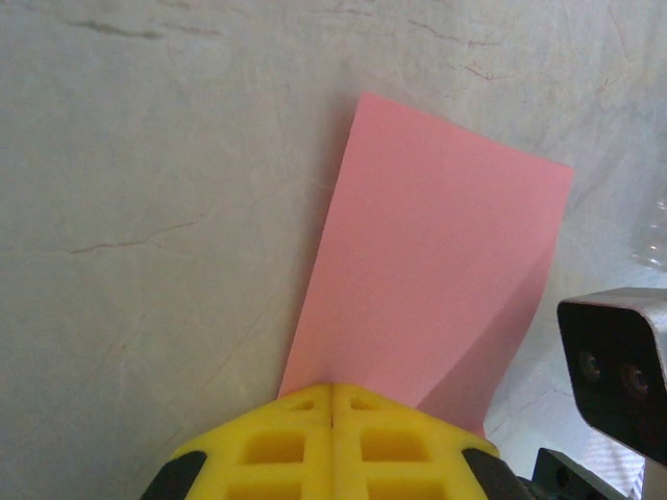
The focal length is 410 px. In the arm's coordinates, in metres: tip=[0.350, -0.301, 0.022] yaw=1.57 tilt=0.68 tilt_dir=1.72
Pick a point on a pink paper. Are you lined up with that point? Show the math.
Pink paper: pixel (436, 252)
Going straight down, the gripper lands at: (325, 401)
Error right in the picture ≈ 0.030 m
Error up in the picture ≈ 0.030 m
Picture right, in the arm's axes = (cos(yaw), sin(yaw)) = (cos(1.57), sin(1.57)) = (0.001, 1.000)
Picture up, in the arm's axes = (-sin(yaw), cos(yaw)) = (-1.000, 0.001)
Move = error right · picture right + error up · picture up = 0.030 · (0.001, 1.000) + 0.030 · (-1.000, 0.001) = (-0.030, 0.030) m
Target = tip + move = (0.350, -0.301) + (-0.030, 0.030) = (0.320, -0.271) m
Distance to move = √((-0.030)² + 0.030²) = 0.042 m
Lined up (within 0.02 m)? 0.042 ≥ 0.02, so no
